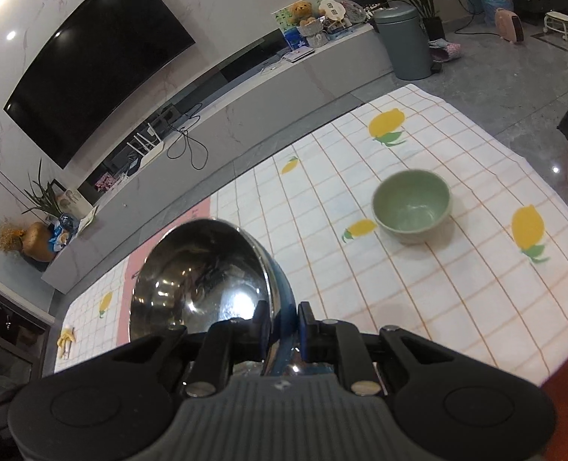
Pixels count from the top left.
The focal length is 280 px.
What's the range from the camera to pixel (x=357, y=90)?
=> 1382 mm
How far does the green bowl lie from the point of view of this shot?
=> 327 mm
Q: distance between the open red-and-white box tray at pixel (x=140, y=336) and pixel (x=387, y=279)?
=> no open red-and-white box tray in this image
